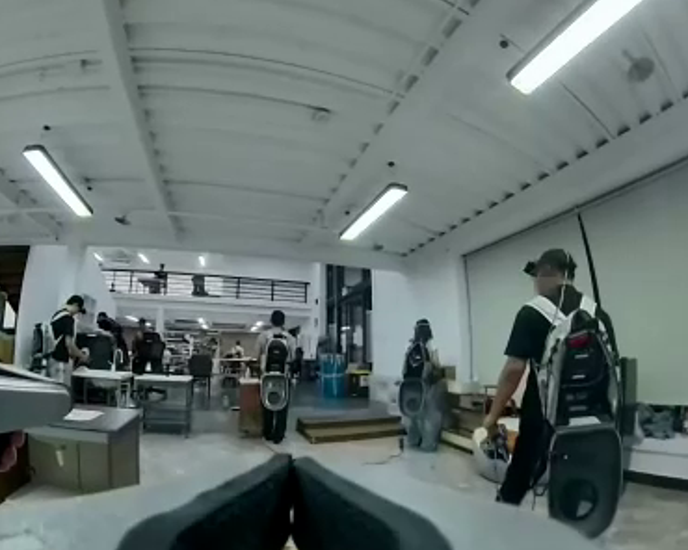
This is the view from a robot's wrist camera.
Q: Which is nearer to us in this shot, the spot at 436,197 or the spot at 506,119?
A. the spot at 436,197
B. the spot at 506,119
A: B
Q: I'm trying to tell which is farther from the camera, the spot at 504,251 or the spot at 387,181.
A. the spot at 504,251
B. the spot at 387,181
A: A
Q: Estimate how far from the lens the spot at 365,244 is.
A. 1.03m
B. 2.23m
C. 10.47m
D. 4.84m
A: D
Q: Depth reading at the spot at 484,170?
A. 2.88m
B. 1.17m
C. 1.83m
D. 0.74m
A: A
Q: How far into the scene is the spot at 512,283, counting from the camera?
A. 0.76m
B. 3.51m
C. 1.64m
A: B
